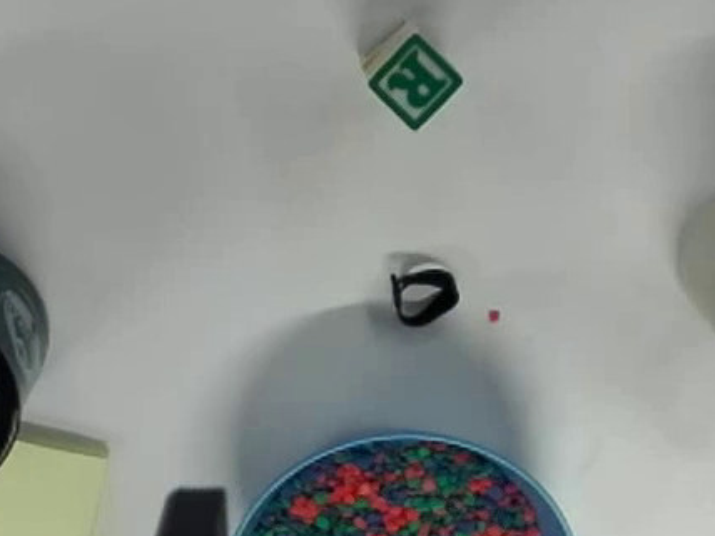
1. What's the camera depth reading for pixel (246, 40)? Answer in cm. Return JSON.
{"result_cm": 57}
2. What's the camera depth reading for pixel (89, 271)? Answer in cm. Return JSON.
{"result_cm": 61}
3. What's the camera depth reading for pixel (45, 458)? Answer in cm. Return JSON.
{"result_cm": 64}
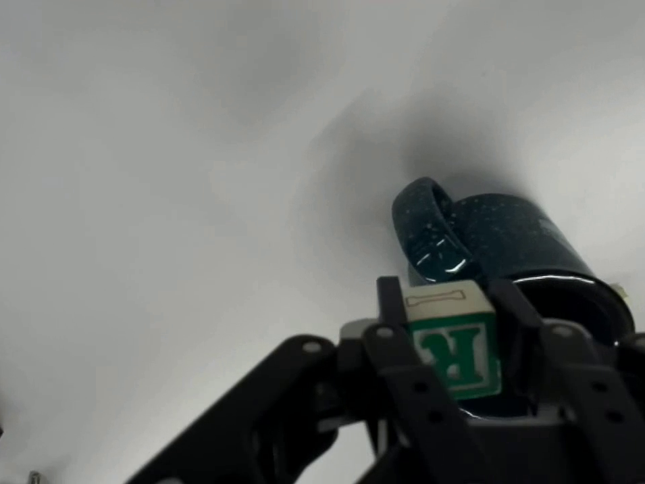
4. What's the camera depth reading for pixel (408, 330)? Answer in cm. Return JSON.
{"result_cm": 14}
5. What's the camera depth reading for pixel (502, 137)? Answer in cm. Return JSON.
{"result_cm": 27}
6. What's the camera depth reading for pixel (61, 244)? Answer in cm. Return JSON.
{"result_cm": 32}
